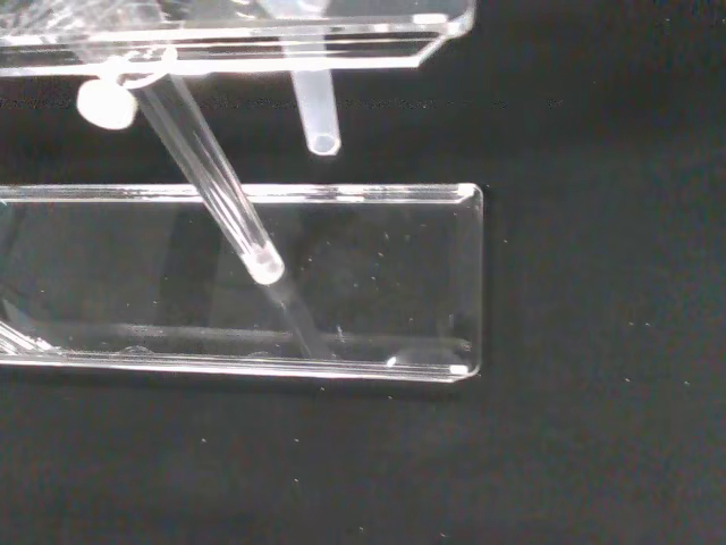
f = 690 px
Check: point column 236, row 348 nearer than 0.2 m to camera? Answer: No
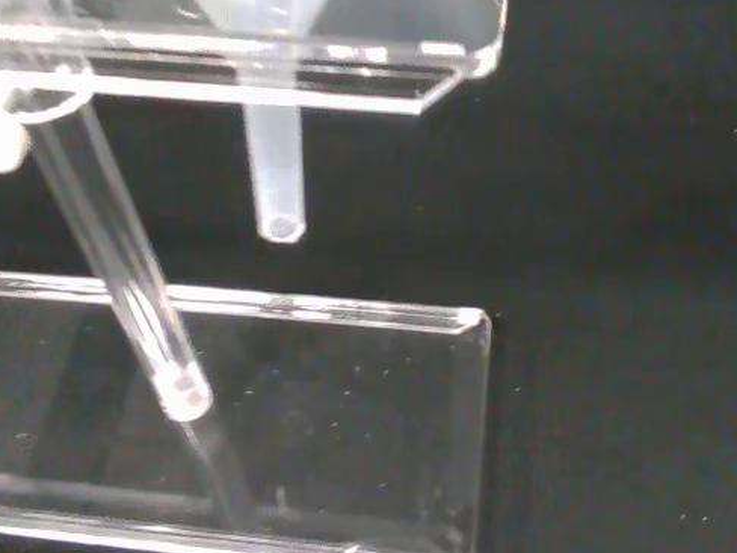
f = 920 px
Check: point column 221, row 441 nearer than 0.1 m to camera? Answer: No
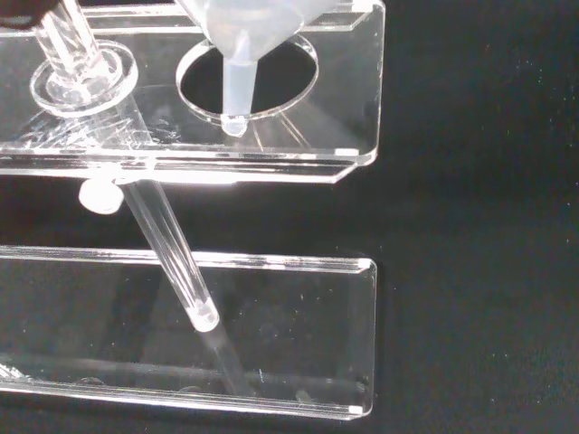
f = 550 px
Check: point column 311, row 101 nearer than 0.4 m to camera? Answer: Yes
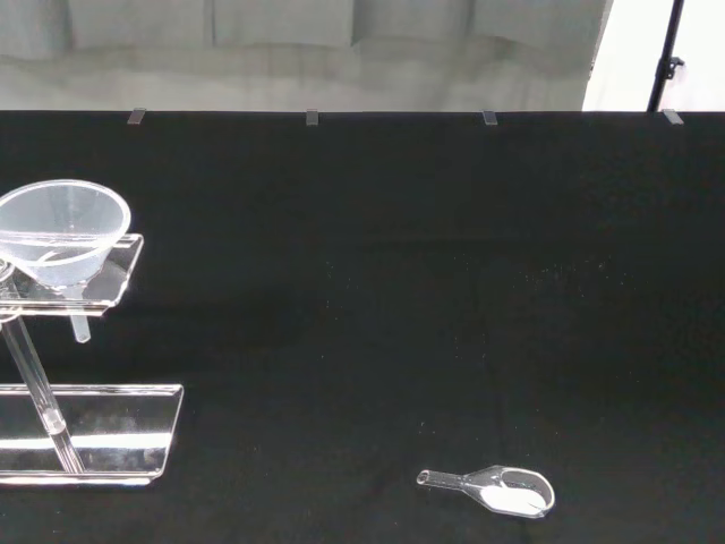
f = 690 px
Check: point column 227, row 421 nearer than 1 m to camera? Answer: Yes
